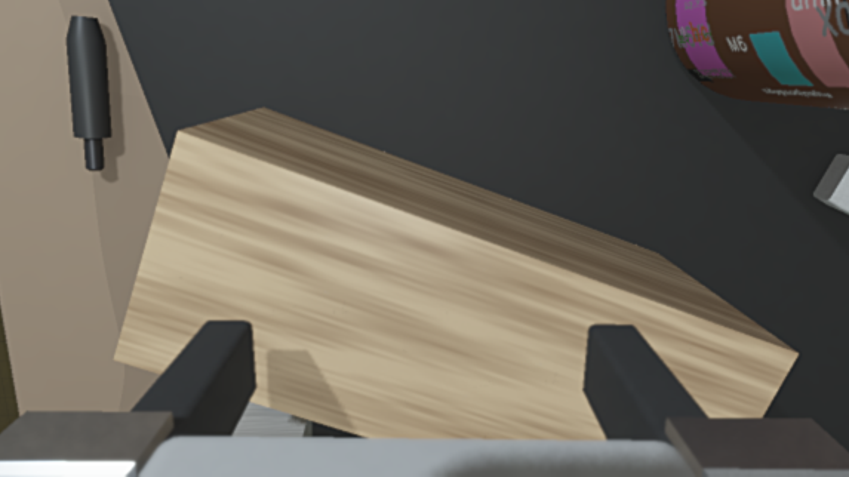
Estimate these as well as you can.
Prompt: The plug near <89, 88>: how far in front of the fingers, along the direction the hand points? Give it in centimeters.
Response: The plug near <89, 88> is 8 centimeters ahead.

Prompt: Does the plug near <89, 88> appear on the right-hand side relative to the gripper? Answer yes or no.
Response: No.

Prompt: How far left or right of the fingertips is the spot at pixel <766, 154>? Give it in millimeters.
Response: From here, 121 millimeters to the right.

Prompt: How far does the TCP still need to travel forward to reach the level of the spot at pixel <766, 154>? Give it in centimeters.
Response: About 10 centimeters.

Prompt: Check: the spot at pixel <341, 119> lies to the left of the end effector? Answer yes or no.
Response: Yes.

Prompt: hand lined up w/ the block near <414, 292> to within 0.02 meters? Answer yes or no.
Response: Yes.

